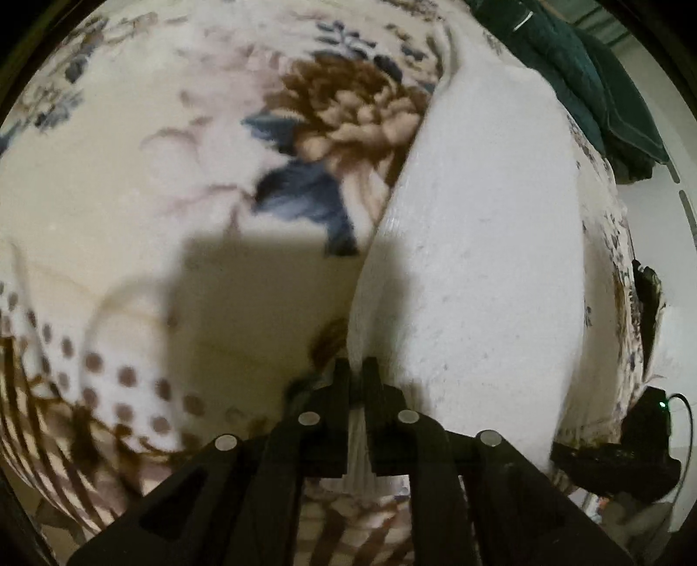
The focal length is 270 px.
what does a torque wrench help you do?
it lets you tighten a bolt or nut to a specific torque.
Quick one: depth of the white garment located at column 479, row 244? Reply in plain English.
The white garment located at column 479, row 244 has a depth from the camera of 0.147 m.
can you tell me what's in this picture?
a black gripper is reaching over a cream floral blanket with a piece of white fabric lying on it, and there's some dark green fabric and another black device off to the right.
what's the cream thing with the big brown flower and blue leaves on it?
a floral blanket
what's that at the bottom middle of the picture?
it's a black two-fingered gripper.
does the spot at column 326, row 419 sit closer to the lens than the spot at column 238, row 272 does
Write 1 for yes and 0 for no.
1
